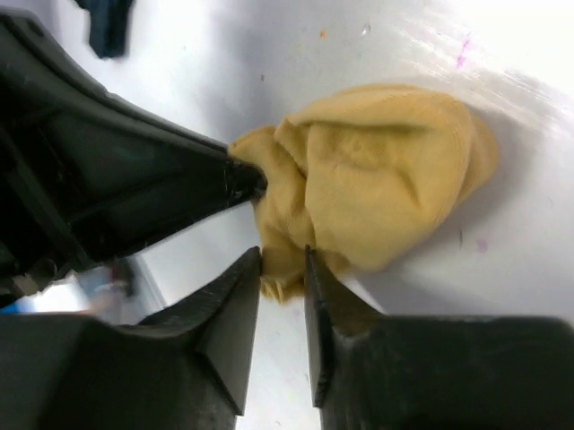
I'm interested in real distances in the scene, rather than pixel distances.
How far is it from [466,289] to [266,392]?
0.557 ft

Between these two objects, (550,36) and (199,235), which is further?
(199,235)

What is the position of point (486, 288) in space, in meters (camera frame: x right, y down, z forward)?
(0.060, 0.024, 0.110)

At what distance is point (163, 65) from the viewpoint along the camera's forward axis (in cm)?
25.5

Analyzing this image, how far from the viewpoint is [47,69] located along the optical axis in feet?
0.428

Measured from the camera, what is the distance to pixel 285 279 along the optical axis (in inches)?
6.02

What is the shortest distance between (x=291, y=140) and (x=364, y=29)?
0.047m

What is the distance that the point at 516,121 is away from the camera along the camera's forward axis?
0.095 meters

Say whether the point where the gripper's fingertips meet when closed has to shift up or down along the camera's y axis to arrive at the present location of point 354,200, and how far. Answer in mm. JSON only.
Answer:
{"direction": "up", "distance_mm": 23}

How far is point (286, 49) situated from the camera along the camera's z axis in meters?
0.156

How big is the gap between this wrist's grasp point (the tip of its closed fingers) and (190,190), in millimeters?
48

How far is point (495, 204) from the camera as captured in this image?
0.337 ft

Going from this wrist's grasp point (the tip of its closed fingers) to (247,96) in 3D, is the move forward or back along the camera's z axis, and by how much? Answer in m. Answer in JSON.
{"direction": "forward", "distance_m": 0.036}

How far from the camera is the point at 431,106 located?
0.094m

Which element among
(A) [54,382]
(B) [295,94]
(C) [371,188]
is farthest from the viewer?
(B) [295,94]

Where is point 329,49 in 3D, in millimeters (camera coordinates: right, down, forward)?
(14, -64, 138)

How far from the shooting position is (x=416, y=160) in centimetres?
10.2

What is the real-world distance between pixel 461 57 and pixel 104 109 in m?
0.125

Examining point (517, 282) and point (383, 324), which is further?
point (517, 282)

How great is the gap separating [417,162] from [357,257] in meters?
0.043

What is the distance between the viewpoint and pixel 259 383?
9.37 inches

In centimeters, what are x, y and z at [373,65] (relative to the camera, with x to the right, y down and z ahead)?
(2.8, -5.2, 12.4)

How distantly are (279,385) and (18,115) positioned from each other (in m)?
0.193

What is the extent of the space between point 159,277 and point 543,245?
0.340 m

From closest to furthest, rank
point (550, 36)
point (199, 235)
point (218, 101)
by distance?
point (550, 36) < point (218, 101) < point (199, 235)

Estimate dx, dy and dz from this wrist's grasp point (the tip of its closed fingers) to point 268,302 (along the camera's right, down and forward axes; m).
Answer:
(-0.010, 0.035, 0.060)

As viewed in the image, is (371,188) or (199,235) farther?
(199,235)
